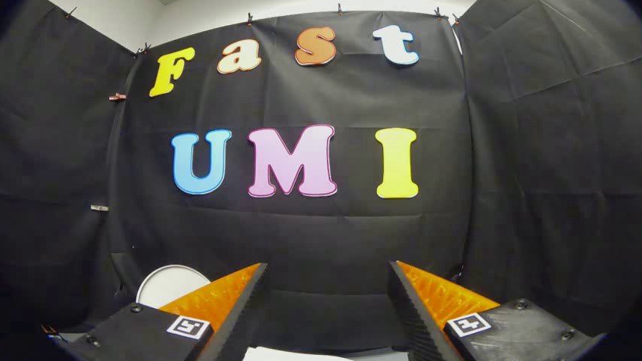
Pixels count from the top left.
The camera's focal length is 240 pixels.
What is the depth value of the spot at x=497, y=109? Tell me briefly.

Roughly 709 millimeters.

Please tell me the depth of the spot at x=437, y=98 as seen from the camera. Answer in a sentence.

The depth is 908 millimeters.

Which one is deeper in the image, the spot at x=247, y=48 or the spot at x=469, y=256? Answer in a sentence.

My answer is the spot at x=247, y=48.

